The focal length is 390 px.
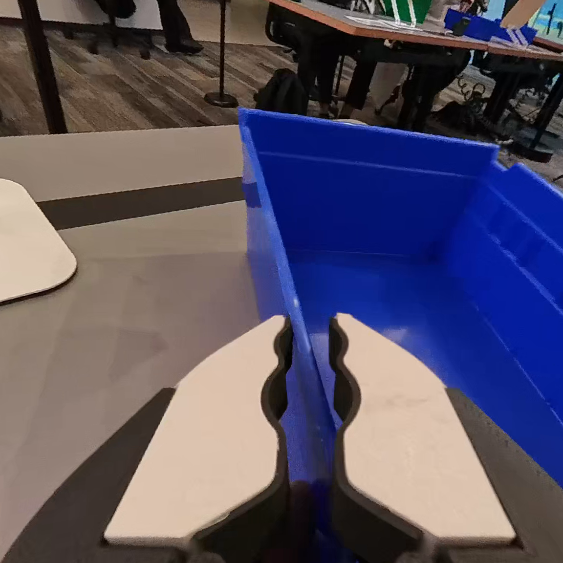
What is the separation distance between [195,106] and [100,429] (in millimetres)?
3156

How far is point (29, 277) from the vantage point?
0.276m

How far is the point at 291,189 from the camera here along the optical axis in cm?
31.6

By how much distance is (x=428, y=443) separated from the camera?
72mm

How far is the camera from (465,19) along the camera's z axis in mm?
2562

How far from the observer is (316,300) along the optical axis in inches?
11.63

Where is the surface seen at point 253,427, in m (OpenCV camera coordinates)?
(-0.006, 0.031, 0.079)

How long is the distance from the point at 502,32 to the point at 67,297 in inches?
142.65

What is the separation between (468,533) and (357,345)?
0.056m

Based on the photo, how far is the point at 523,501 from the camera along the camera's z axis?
5.9 centimetres

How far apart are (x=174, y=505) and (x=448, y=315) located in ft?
0.925

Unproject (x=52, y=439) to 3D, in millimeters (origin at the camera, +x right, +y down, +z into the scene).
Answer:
(-110, 78, 189)

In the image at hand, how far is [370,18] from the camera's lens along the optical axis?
7.842ft

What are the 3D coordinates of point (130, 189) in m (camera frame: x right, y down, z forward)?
(-0.137, -0.078, 0.401)

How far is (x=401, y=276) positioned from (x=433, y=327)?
63 mm

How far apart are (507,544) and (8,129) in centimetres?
270.3

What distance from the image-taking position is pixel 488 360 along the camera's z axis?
0.265 m

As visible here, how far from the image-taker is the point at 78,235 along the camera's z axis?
1.082 ft
